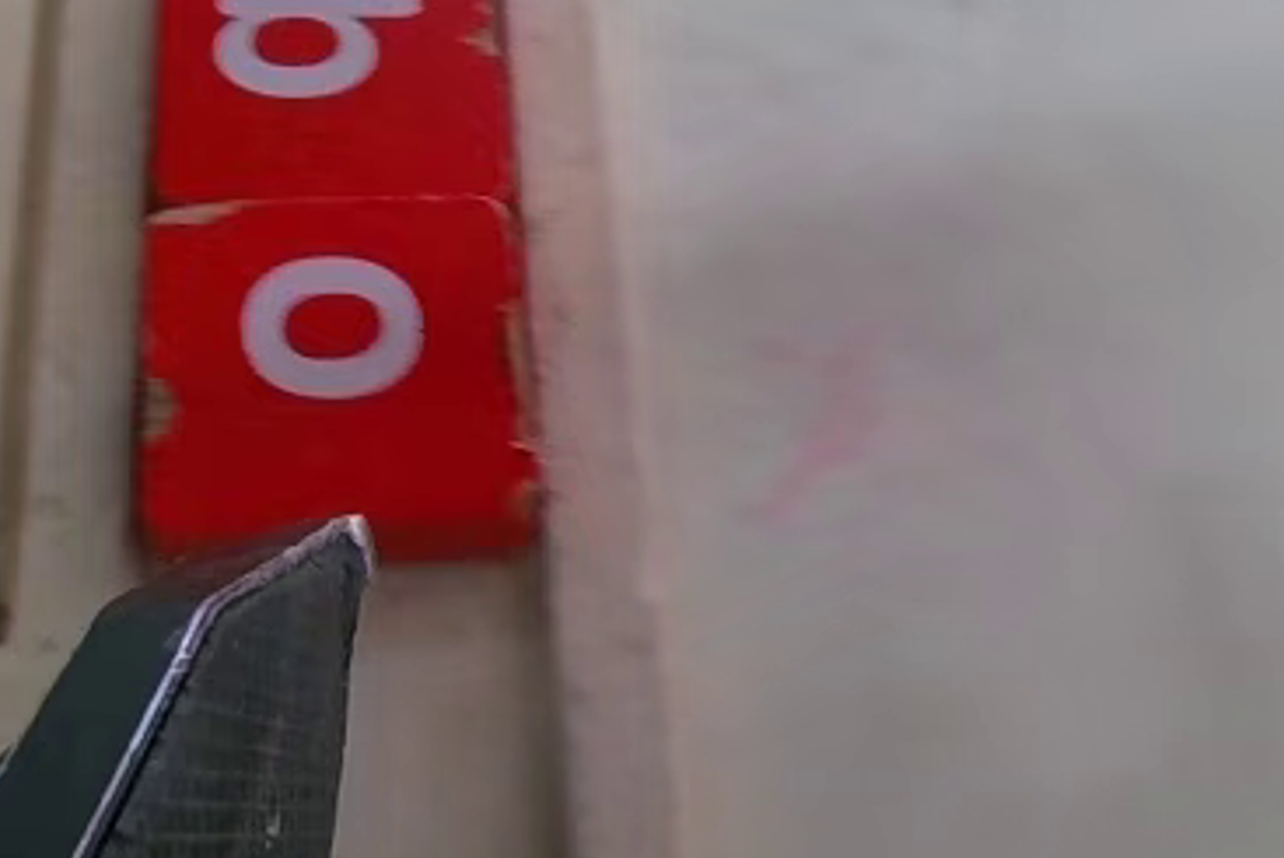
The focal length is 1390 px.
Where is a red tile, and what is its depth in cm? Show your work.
Pixel: (327, 341)
Edges: (148, 378), (516, 378)
Size in the image = 516 − 148 = 368 px
True size ≈ 3.0 cm
Depth = focal length × true size ÷ size in the image = 1390 × 3.0 ÷ 368 = 11.3 cm
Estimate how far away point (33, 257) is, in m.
0.12
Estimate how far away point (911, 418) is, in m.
0.13
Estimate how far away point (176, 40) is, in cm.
12.6
